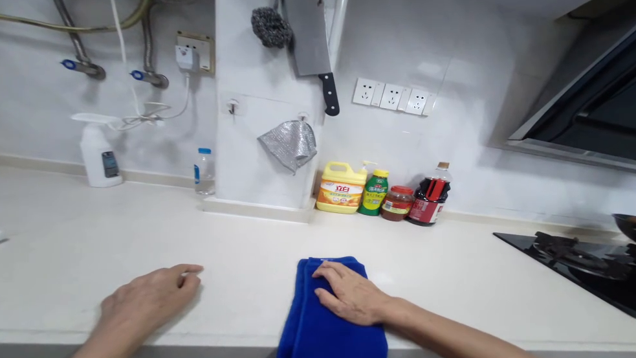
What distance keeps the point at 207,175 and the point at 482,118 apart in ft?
3.181

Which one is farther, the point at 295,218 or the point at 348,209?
the point at 348,209

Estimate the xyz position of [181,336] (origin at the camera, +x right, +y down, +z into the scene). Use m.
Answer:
(-0.157, 0.242, 0.253)

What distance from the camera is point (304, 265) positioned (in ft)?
1.294

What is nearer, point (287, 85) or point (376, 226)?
point (287, 85)

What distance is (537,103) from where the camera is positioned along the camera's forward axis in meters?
0.629

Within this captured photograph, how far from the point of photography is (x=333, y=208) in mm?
726

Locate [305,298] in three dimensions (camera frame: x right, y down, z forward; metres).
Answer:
(-0.020, 0.241, 0.308)

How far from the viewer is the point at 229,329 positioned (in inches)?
10.35

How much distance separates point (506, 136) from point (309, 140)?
2.322 ft

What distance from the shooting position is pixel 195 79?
2.431 ft

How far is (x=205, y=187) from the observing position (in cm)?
80.5

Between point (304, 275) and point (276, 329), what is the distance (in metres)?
0.111

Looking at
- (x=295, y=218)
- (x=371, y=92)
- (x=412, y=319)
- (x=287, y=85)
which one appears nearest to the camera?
(x=412, y=319)

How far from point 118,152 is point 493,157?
4.245 ft

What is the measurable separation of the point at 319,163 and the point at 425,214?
0.443 metres

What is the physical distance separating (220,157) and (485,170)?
0.884 meters

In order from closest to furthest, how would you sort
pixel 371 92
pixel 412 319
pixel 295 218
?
pixel 412 319 → pixel 295 218 → pixel 371 92

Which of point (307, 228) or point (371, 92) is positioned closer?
point (307, 228)

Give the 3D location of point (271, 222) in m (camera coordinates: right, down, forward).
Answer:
(-0.123, 0.156, 0.591)

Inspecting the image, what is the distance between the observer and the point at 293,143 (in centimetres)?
51.4

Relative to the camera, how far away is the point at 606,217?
0.793 m

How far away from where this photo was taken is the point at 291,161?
0.514 metres
